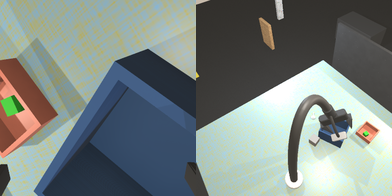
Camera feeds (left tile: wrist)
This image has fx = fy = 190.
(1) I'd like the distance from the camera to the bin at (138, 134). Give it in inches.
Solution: roughly 7.8 inches
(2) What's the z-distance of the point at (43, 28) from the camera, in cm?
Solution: roughly 21.1 centimetres
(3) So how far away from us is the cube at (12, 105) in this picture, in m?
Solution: roughly 0.232 metres
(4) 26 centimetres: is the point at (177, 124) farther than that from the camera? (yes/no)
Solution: no
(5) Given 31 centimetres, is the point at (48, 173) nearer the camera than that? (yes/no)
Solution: yes
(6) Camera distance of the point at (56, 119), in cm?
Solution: roughly 24.2 centimetres
